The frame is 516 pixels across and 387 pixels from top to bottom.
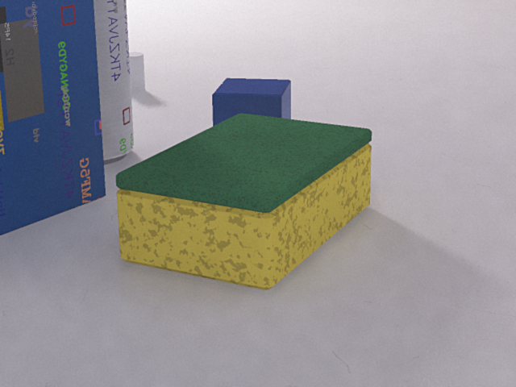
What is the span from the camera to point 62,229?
45.8 cm

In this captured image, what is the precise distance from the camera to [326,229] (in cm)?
43.4

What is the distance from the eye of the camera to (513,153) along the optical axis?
0.561 metres

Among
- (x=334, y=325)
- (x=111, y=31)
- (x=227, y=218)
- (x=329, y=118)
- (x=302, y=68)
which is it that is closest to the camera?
(x=334, y=325)

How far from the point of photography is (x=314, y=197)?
41.6 centimetres

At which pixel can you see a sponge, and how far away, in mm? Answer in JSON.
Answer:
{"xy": [243, 198], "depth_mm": 383}

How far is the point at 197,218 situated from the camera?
15.58 inches

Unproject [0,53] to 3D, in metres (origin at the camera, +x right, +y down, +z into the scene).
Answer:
(-0.110, -0.060, 0.431)

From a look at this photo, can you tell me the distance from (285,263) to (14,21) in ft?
0.516

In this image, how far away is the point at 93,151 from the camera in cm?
48.6

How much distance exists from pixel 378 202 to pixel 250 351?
16.1 centimetres

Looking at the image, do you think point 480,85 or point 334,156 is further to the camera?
point 480,85

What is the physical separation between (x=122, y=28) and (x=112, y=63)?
1.9 cm

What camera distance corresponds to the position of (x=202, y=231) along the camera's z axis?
0.396 meters

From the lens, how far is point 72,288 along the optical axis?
1.303ft

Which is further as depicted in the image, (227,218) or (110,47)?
(110,47)

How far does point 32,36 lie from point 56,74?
0.073 ft

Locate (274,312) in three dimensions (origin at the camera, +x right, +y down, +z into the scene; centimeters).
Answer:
(0.6, 4.4, 37.5)
